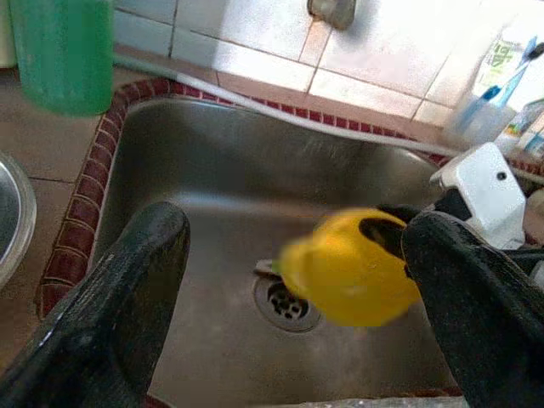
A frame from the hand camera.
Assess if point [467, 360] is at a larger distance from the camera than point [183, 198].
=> nope
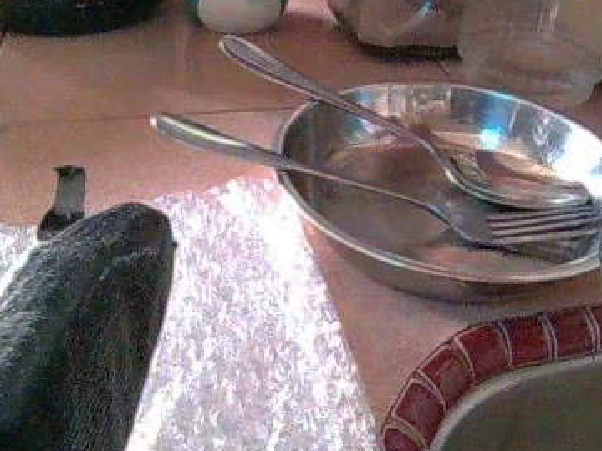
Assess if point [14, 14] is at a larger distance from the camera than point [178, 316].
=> yep
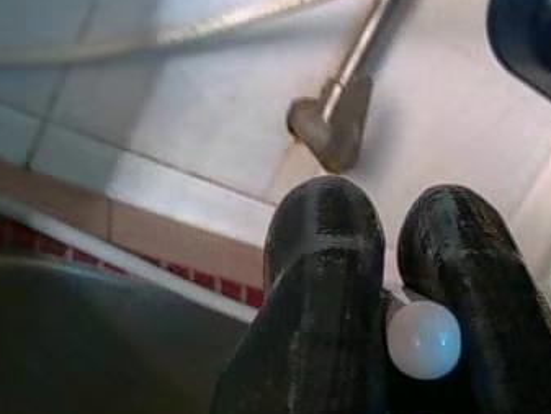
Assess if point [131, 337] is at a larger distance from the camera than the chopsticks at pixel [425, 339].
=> yep
